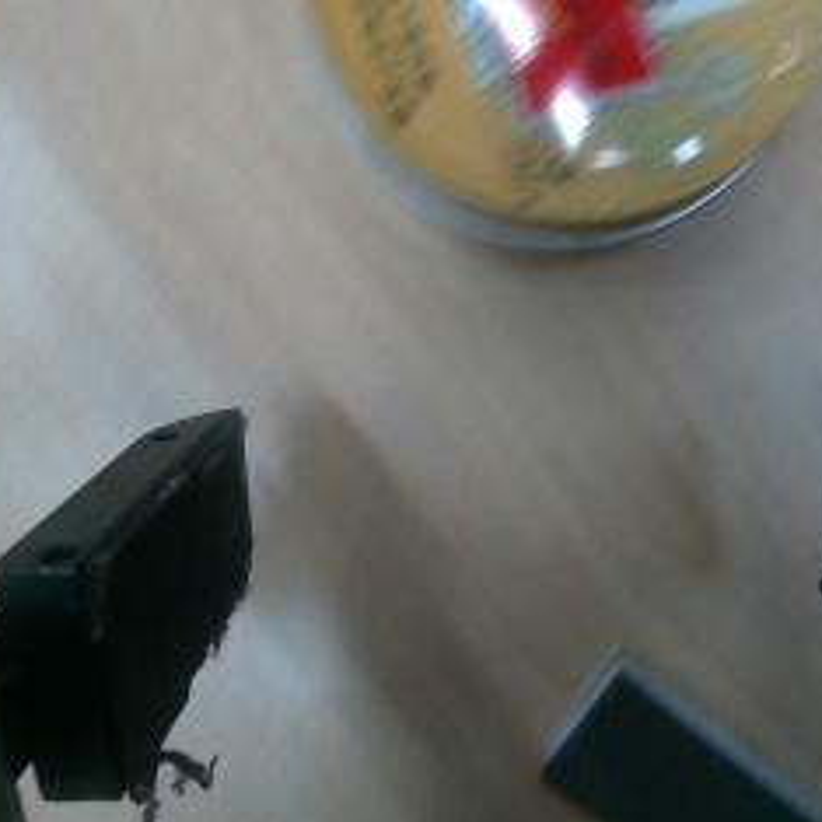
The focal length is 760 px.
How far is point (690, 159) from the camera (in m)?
0.098
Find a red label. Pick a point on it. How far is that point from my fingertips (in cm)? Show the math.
Where the fingertips would meet: pixel (527, 477), depth ≈ 11.2 cm
Red label: pixel (575, 43), depth ≈ 9.8 cm
Ahead = object depth - fingertip depth = 9.8 - 11.2 = -1.4 cm
Right of the fingertips ≈ 0.5 cm
Down from the fingertips ≈ -5.7 cm
Total distance = √(ahead² + right² + down²) = √((-1.4)² + 0.5² + (-5.7)²) = 5.9 cm
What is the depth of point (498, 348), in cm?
12.0
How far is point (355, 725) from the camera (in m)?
0.118
